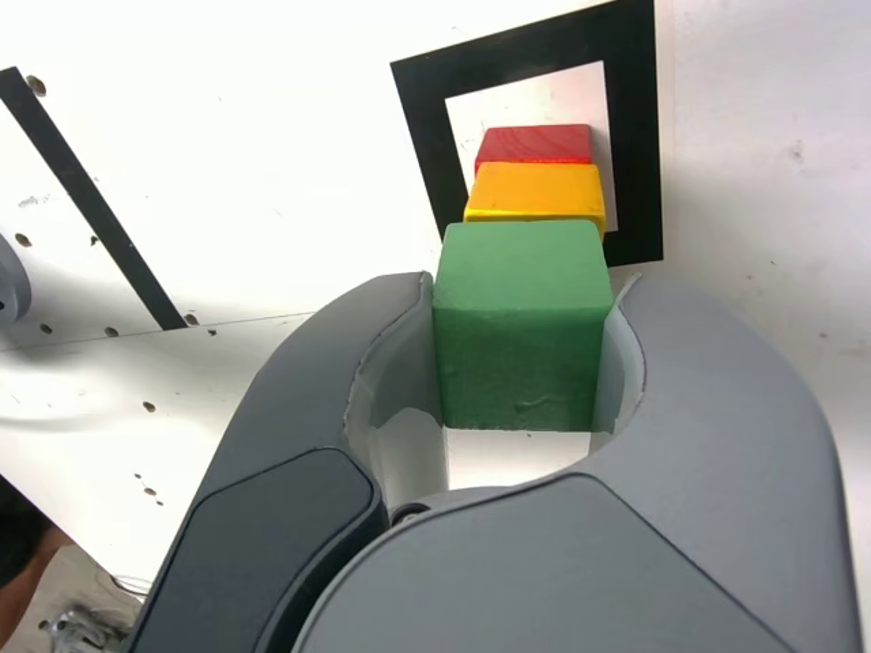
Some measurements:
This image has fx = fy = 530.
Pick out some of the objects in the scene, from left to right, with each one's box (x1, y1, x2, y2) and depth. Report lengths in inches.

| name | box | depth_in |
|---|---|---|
| yellow block | [464, 162, 606, 238] | 6.5 |
| red block | [475, 125, 592, 173] | 7.7 |

